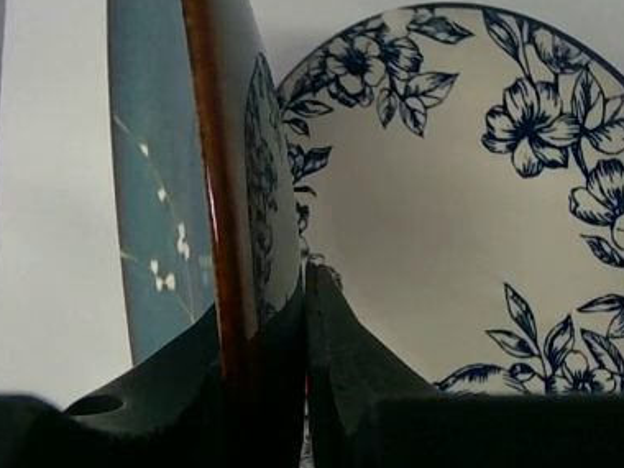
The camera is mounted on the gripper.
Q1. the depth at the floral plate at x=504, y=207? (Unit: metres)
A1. 0.243 m.

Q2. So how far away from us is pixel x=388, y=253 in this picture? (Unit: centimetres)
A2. 28.0 cm.

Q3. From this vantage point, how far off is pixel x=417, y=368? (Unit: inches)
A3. 10.8 in.

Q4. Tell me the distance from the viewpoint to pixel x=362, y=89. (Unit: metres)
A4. 0.276 m.

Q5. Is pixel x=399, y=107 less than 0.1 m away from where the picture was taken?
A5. No.

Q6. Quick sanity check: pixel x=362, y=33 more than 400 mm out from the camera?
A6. No.

